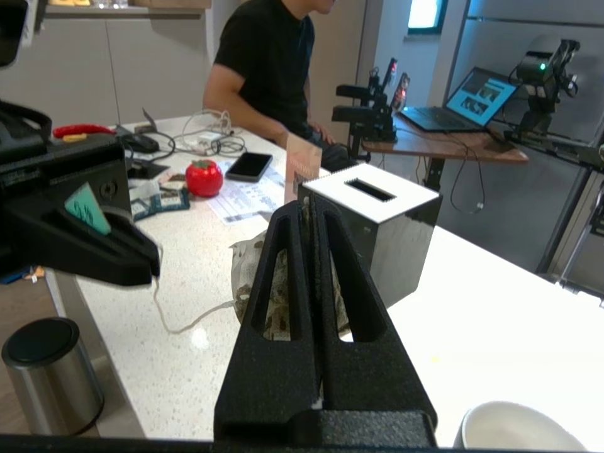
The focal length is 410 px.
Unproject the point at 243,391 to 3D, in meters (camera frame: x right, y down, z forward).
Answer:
(-0.010, 0.029, 0.069)

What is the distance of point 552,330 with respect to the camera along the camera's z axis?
0.56 metres

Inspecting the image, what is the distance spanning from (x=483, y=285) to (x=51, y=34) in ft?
6.87

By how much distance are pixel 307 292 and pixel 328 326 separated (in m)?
0.01

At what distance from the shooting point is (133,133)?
3.451ft

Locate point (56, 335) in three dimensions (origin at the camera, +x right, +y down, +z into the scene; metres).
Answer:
(-0.752, 0.332, 1.168)

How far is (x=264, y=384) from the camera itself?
2.78 inches

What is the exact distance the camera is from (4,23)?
0.542 ft

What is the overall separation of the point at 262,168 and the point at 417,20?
124.44 inches

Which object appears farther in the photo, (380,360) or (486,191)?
(486,191)

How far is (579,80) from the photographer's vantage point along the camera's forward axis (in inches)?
57.04

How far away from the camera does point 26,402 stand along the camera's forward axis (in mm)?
1125

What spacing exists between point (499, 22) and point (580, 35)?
0.998 ft

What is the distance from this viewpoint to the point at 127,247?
0.15 m

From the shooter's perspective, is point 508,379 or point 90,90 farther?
point 90,90

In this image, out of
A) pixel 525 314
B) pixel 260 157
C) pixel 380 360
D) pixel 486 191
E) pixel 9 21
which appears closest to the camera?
pixel 380 360

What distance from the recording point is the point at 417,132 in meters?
1.46

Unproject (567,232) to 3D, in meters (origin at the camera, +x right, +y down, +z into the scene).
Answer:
(0.960, 0.022, 1.528)

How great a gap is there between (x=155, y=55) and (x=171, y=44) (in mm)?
112

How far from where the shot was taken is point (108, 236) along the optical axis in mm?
158

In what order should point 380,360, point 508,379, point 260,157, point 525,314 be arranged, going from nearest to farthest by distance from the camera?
point 380,360 → point 508,379 → point 525,314 → point 260,157

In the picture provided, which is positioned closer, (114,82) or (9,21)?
(9,21)

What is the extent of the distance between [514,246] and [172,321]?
1547 millimetres
